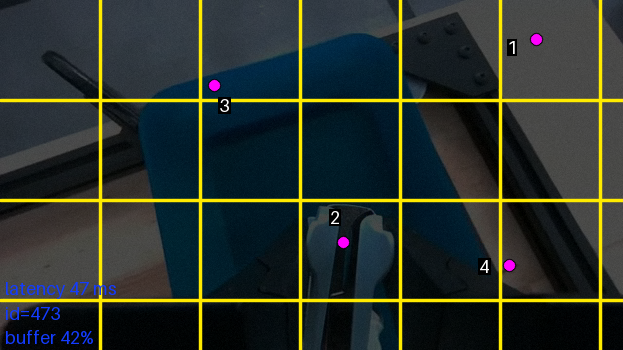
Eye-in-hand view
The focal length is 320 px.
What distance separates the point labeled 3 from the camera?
Approx. 0.155 m.

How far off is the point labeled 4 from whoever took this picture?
Approx. 0.188 m.

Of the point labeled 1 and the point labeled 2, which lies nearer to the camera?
The point labeled 2.

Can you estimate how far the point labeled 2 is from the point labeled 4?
Approx. 0.142 m.

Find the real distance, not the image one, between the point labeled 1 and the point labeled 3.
Approx. 0.218 m.

